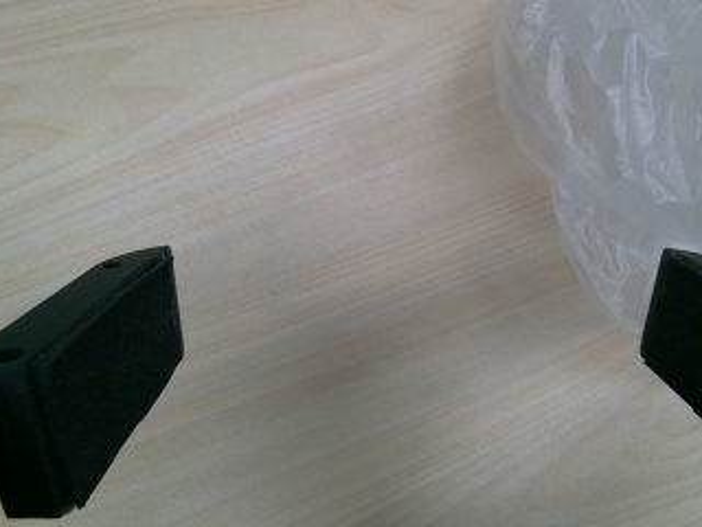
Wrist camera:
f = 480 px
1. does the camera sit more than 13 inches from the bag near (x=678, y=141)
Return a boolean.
False
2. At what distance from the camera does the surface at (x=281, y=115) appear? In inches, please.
~6.6 inches
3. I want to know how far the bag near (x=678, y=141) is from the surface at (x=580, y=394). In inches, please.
~3.8 inches
